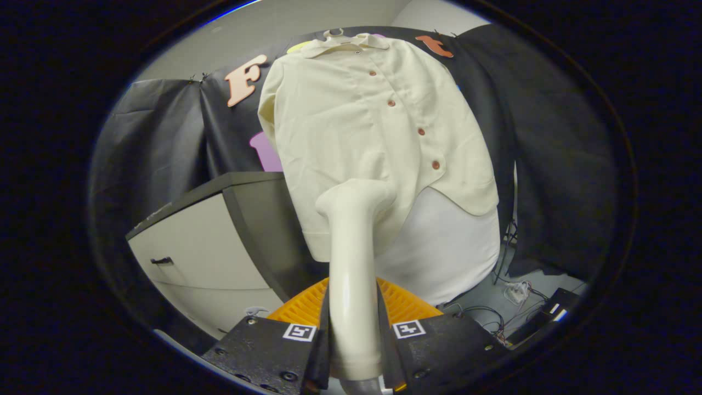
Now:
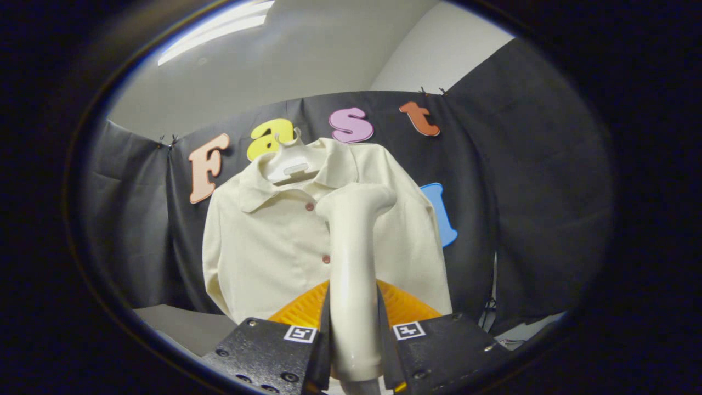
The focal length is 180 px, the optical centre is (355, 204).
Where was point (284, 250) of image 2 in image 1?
[341, 75]
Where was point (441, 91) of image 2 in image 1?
[453, 35]
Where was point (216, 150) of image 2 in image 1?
[254, 65]
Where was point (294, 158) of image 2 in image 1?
[343, 40]
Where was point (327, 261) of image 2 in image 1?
[375, 80]
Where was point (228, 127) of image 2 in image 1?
[262, 53]
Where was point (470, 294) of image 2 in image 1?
hidden
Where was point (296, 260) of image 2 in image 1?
[351, 79]
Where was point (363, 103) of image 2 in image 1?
[386, 32]
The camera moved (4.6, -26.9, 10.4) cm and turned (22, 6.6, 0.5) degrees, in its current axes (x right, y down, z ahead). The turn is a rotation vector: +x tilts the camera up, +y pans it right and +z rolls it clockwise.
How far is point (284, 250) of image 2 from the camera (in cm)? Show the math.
Match in image 1: (341, 75)
Lens distortion: too large to triangulate
Estimated depth ≈ 26.6 cm
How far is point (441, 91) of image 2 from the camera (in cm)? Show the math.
Match in image 1: (453, 35)
Lens distortion: too large to triangulate
Estimated depth ≈ 103.0 cm
